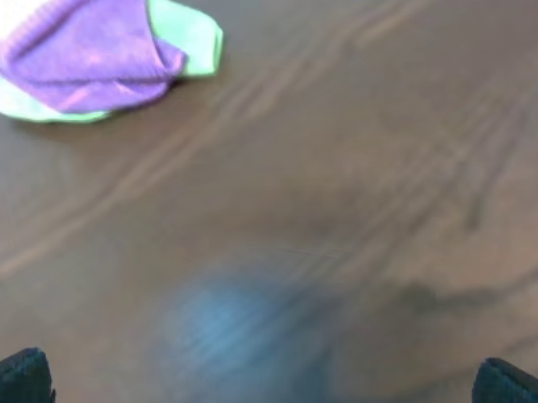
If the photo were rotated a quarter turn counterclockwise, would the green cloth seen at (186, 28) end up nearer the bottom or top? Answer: bottom
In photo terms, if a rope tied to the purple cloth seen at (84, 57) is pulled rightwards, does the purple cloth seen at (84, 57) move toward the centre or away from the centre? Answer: toward the centre
